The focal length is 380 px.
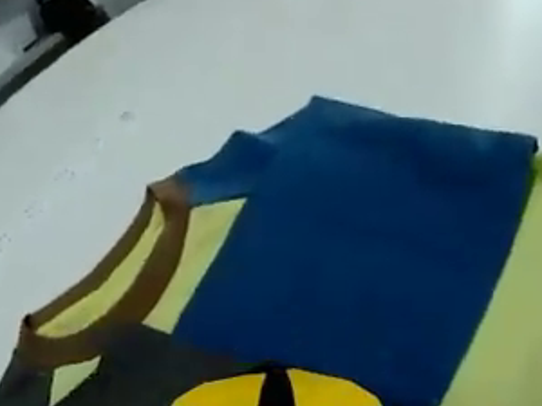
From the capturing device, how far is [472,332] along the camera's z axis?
4.76 inches

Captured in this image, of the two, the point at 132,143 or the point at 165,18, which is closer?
the point at 132,143

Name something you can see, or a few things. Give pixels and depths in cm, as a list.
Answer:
- blue panel (382,248): 15.6 cm
- brown collar (127,286): 18.9 cm

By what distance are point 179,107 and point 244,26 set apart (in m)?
0.170

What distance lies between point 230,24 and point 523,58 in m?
0.346

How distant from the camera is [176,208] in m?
0.215

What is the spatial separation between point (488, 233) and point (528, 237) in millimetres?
20

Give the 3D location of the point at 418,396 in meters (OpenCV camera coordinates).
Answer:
(0.050, 0.066, 0.112)

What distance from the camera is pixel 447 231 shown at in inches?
5.92

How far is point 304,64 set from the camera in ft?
0.992

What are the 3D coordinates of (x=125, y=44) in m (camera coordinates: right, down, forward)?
(-0.242, -0.265, 0.568)

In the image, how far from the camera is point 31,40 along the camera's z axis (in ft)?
5.541

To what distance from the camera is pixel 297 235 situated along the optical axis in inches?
6.92

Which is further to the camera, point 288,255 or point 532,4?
point 532,4

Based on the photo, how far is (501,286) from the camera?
0.129m

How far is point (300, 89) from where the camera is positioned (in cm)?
27.5

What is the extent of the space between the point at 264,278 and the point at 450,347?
83 millimetres

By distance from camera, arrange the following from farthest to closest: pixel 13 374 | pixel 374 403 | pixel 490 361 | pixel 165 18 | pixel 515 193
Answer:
pixel 165 18 > pixel 13 374 > pixel 515 193 > pixel 490 361 > pixel 374 403
